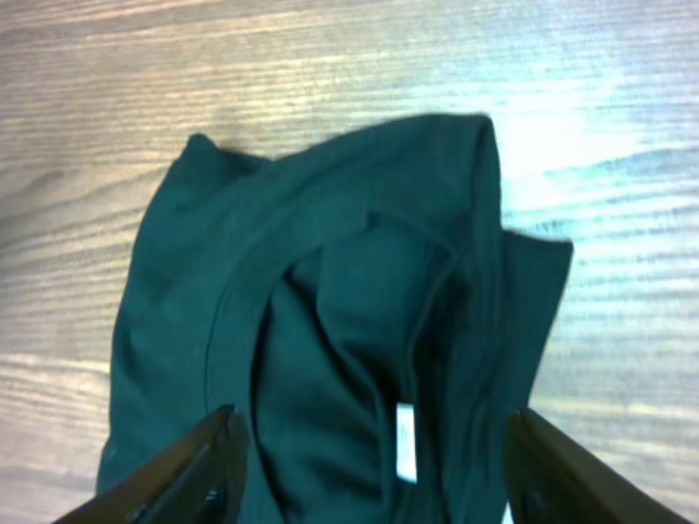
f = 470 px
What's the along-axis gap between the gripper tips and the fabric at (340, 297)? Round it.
roughly 5 in

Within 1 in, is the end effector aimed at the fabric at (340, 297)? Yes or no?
no

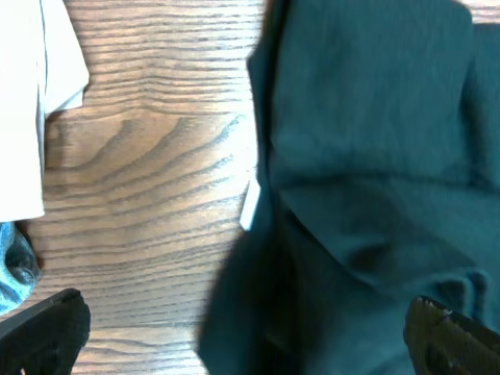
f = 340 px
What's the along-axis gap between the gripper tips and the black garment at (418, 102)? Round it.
roughly 5 in

